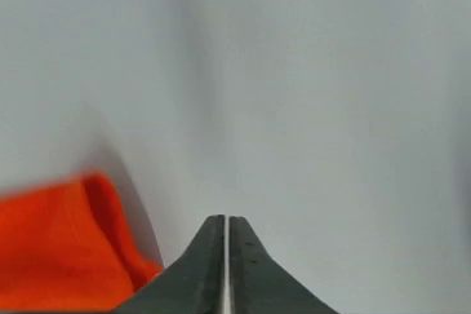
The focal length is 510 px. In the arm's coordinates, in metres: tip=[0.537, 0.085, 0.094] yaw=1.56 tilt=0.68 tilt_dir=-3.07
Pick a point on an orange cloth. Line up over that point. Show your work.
Orange cloth: at (53, 247)
Going straight down, the gripper lands at: (240, 170)
Offset right in the picture ≈ -0.085 m
Offset up in the picture ≈ -0.035 m
Picture right, in the arm's axes = (cos(yaw), sin(yaw)) = (cos(1.56), sin(1.56)) = (0.011, 1.000)
Picture up, in the arm's axes = (-sin(yaw), cos(yaw)) = (-1.000, 0.011)
Move = offset right * picture right + offset up * picture up = -0.085 * (0.011, 1.000) + (-0.035) * (-1.000, 0.011) = (0.034, -0.085) m
Goal = tip + move = (0.537, 0.085) + (0.034, -0.085) = (0.571, 0.000) m
Distance to move = sqrt(0.034^2 + (-0.085)^2) = 0.092 m
Lined up to begin with (within 0.02 m)? 0.092 >= 0.02, so no
